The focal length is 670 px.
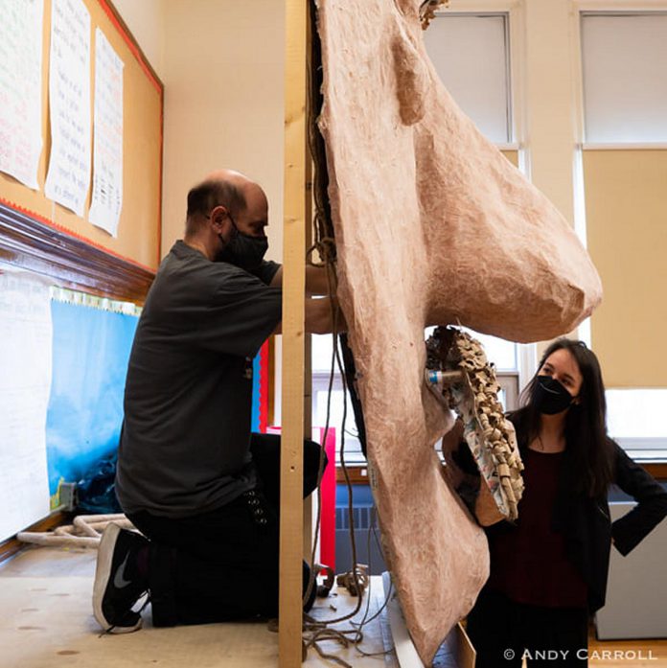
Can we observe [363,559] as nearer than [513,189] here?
No

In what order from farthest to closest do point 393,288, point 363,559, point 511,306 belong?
point 363,559
point 511,306
point 393,288

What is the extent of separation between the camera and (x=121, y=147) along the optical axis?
8.11 ft

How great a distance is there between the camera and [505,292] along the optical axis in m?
1.10

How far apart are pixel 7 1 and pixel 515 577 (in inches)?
72.1

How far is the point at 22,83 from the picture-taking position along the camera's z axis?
63.0 inches

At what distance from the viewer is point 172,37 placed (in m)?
3.21

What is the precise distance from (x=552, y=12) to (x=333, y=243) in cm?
302

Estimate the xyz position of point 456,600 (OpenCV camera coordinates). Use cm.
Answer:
(19, 41, 104)

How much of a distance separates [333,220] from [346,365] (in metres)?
0.41

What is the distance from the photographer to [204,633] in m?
1.13

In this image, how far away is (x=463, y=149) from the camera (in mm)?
1127

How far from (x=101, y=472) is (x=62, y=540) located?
48 centimetres

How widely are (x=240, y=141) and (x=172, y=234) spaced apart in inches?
21.7

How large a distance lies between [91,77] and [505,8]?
231 cm

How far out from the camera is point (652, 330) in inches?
130

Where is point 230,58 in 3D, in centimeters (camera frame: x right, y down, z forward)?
(-50, -133, 321)

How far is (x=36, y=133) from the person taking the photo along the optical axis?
1.68 meters

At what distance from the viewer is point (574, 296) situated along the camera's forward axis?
1105mm

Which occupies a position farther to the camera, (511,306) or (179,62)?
(179,62)

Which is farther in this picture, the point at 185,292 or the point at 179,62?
the point at 179,62

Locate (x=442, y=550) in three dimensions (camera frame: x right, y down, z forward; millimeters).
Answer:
(164, 326, 1003)

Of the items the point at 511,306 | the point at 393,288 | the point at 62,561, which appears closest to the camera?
the point at 393,288
